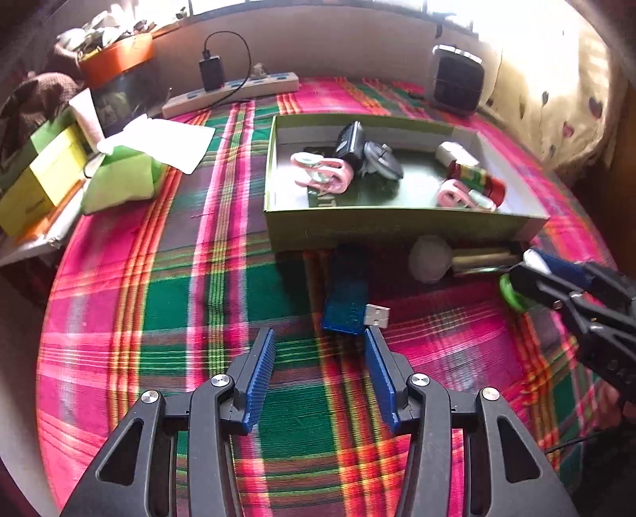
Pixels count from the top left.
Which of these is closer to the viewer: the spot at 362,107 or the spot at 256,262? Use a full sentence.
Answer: Comparing the spot at 362,107 and the spot at 256,262, the smaller distance from the camera belongs to the spot at 256,262.
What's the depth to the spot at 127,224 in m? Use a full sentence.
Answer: The camera sees the spot at 127,224 at a depth of 0.179 meters.
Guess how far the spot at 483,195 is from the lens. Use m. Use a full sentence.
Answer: The camera is separated from the spot at 483,195 by 0.174 meters.
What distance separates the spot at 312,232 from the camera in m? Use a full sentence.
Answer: From where the picture was taken, the spot at 312,232 is about 0.145 meters away.
